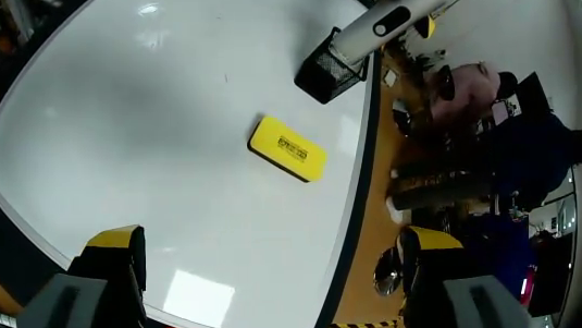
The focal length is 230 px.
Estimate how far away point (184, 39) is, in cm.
32.1
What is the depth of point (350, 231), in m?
0.337
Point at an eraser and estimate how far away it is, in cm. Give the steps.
Location: (287, 148)
Edges: (255, 129), (324, 171)
Apparent size = √((324 - 255)² + (171 - 129)²) = 81 px
True size ≈ 11.3 cm
Depth = focal length · true size / apparent size = 230 · 11.3 / 81 = 32.1 cm
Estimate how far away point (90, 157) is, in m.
0.214
